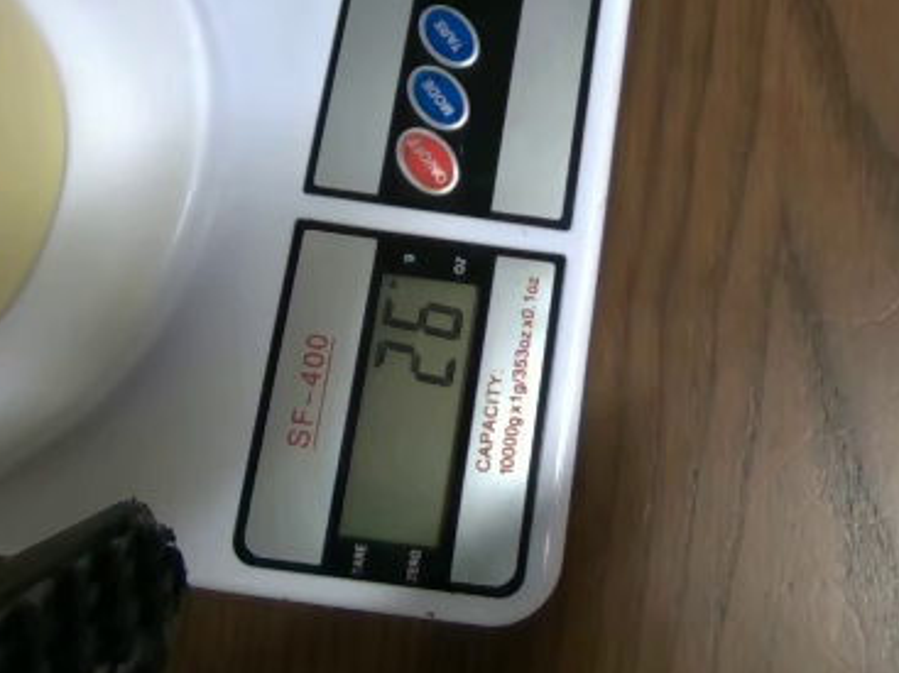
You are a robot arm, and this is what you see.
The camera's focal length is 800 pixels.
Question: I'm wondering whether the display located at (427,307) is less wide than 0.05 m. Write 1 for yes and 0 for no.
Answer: 1

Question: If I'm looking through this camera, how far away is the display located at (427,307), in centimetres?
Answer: 16.1 cm

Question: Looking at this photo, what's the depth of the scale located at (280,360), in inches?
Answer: 6.2 in

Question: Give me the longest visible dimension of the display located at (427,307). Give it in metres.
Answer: 0.051 m

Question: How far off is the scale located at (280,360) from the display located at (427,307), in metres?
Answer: 0.031 m

